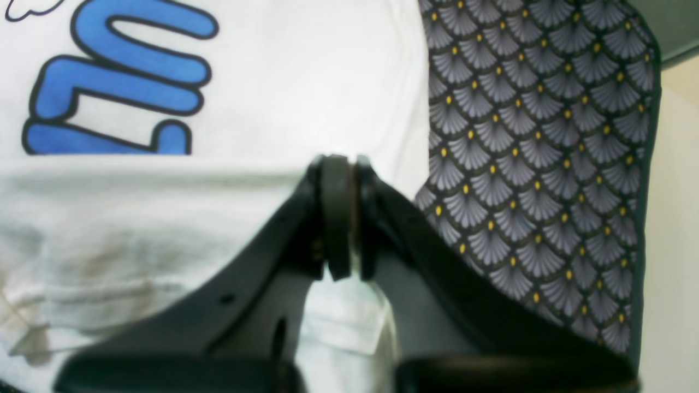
**Order the point at 138,238 and the blue letters near 120,76 by distance to the camera: which is closest?**
The point at 138,238.

**Relative to the camera, is the point at 365,142 nearer than the point at 641,184? Reply YES or NO.**
YES.

**Does the point at 18,232 appear deeper in the image than the point at 600,273? Reply YES or NO.**
NO.

**How far is the point at 426,41 from me, looking through this camera?**
20.8 cm.

**Estimate how far from the lens the point at 181,149 is.**
15.7 cm.

**Using depth, how far is the blue letters near 120,76 from the point at 181,149?**
4.9 cm.

**Measure the point at 600,273 to the point at 426,41, straight line.**
21.0 cm.

